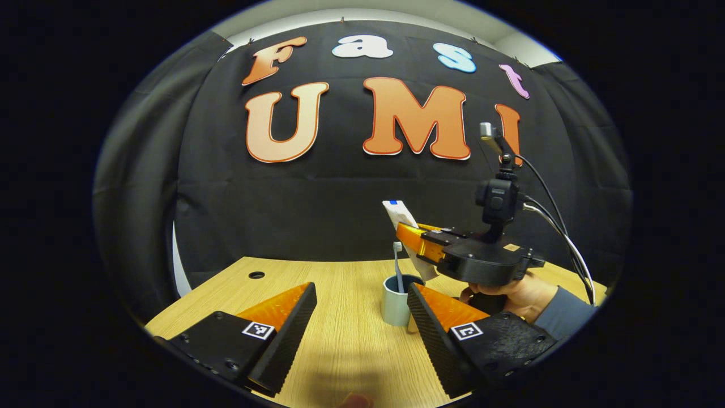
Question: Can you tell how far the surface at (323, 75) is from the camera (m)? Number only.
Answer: 0.466

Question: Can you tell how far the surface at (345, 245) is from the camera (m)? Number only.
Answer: 0.633

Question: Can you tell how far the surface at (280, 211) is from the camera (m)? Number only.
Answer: 0.586

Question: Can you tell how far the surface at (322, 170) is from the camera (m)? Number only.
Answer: 0.560

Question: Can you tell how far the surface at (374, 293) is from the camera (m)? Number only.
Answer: 0.431

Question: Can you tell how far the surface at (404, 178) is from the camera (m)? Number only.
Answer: 0.582

